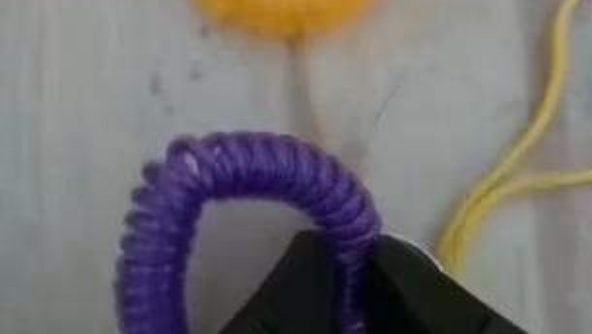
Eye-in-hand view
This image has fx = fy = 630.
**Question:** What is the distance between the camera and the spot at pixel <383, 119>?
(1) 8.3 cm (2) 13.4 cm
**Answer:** (2) 13.4 cm

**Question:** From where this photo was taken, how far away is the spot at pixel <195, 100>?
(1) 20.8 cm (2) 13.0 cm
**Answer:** (2) 13.0 cm

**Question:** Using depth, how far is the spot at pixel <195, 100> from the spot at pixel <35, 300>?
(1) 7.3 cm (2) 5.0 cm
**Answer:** (2) 5.0 cm

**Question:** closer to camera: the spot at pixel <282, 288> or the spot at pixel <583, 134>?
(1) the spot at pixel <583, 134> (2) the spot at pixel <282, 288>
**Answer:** (2) the spot at pixel <282, 288>

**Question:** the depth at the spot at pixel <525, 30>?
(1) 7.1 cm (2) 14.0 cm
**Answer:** (2) 14.0 cm

